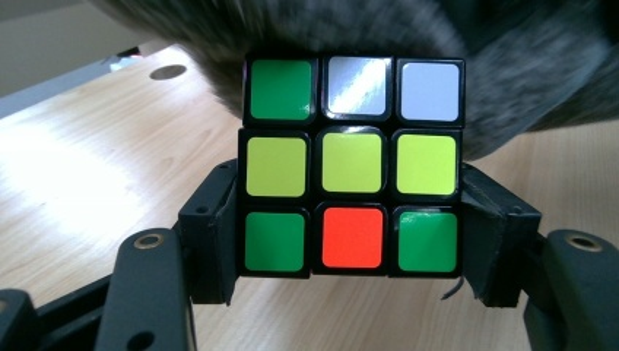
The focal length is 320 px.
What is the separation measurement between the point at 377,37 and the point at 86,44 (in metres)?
1.706

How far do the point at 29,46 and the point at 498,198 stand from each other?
64.71 inches

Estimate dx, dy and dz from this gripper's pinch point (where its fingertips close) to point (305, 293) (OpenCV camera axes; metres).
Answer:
(-0.012, 0.059, 0.065)

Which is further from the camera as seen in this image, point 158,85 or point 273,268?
point 158,85

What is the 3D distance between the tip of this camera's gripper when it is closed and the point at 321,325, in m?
0.087

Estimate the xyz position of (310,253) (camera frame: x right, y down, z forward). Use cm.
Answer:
(0.0, 2.0, 8.3)

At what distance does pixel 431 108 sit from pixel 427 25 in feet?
0.095

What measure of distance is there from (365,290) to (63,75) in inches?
70.38

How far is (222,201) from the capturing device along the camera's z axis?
0.078 meters

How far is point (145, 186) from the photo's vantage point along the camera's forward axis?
0.842ft

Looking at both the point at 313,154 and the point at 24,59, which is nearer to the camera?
the point at 313,154

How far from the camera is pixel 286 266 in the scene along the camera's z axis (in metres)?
0.083

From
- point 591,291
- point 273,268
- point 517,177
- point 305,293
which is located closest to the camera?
point 591,291

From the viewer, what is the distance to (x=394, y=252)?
0.083 m

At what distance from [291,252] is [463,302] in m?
0.130

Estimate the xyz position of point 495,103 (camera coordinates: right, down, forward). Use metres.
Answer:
(0.065, -0.025, 0.109)

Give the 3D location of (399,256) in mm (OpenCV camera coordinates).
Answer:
(24, 21, 83)

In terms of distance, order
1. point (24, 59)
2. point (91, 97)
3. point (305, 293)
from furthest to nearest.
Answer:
point (24, 59), point (91, 97), point (305, 293)

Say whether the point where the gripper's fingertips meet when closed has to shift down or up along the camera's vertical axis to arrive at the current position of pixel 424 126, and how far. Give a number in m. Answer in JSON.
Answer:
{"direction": "up", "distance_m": 0.020}

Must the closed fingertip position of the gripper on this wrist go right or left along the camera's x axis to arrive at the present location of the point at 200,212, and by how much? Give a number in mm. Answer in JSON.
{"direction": "left", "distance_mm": 34}

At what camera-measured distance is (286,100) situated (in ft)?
0.276

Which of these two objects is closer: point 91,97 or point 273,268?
point 273,268

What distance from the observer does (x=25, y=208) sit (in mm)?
246

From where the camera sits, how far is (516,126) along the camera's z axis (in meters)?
0.115

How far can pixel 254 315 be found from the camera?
17.1cm

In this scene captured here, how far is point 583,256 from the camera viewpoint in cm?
6.1

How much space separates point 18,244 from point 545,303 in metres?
0.295
